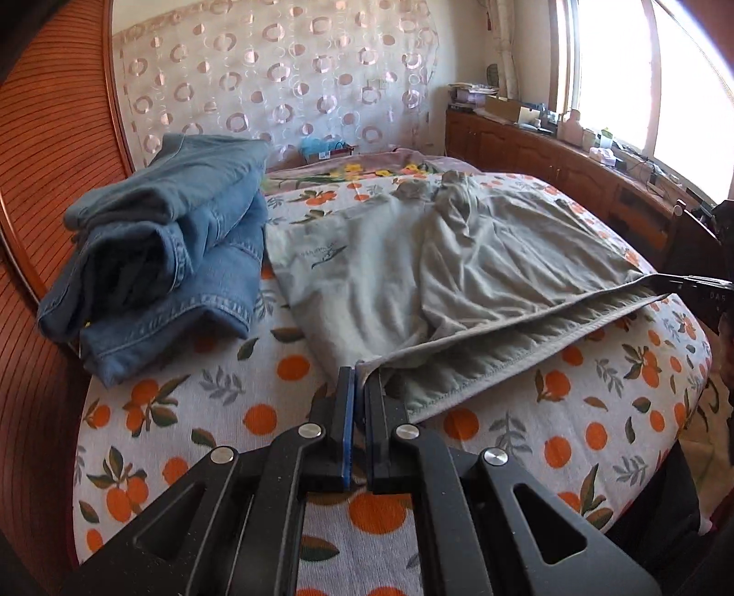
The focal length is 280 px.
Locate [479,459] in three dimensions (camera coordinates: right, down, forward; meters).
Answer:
(0.032, 0.040, 0.063)

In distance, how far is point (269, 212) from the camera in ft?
1.110

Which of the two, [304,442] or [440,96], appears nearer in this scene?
[304,442]

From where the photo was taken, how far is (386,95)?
1612 mm

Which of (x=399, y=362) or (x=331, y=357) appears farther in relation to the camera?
(x=331, y=357)

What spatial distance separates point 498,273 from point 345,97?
2011 millimetres

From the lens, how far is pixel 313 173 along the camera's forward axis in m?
1.182

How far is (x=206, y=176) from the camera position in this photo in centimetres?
17.0

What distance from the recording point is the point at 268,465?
6.0 centimetres

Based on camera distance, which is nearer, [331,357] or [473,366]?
[473,366]

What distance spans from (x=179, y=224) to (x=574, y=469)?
0.951 feet

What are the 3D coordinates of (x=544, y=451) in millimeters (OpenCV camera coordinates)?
(107, 83, 124)

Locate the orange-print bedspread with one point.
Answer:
[597,413]

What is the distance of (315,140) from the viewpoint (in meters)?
1.727

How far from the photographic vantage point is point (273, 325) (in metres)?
0.202

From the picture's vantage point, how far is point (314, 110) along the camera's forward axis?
5.238 feet

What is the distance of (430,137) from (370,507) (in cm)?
239.2

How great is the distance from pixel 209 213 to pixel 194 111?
194.8 cm
